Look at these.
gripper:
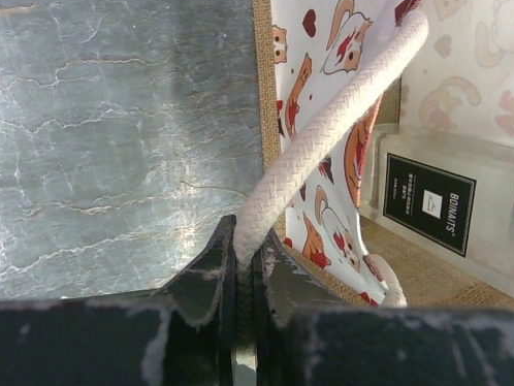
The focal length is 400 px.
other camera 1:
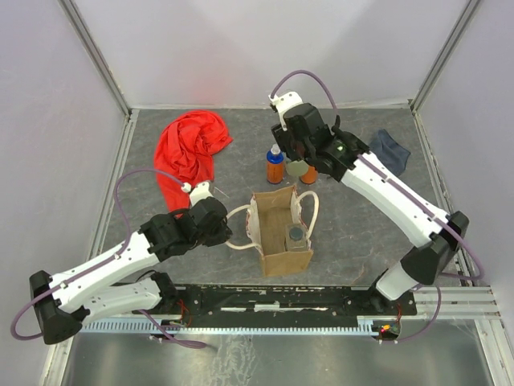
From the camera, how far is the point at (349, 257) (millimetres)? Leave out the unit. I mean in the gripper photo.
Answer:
199
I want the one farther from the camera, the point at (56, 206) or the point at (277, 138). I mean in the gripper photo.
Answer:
point at (277, 138)
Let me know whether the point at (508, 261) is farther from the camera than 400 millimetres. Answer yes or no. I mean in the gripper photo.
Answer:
No
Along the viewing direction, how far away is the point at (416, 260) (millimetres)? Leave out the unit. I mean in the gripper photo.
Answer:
269
